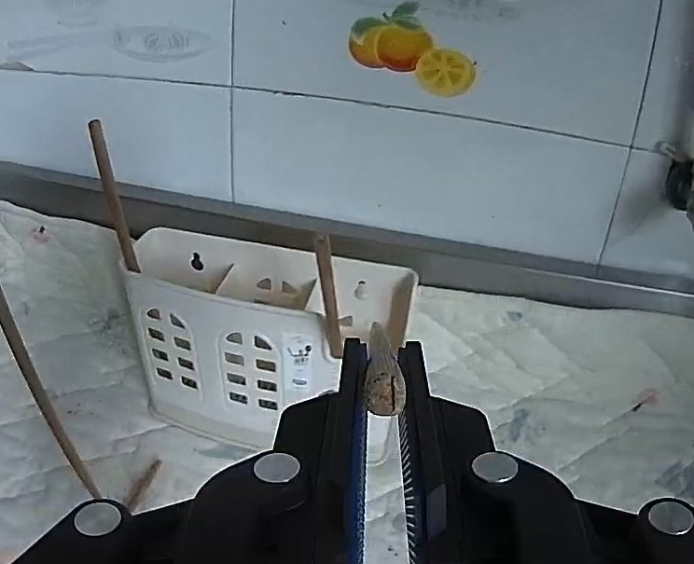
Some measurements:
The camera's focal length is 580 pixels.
Range to point (x=35, y=219) (millimetres)?

544 mm

At what distance from the camera does point (x=611, y=6) appear (millimetres)?

349 mm

Which is more close to camera, point (x=235, y=174) or point (x=80, y=431)?

Point (x=80, y=431)

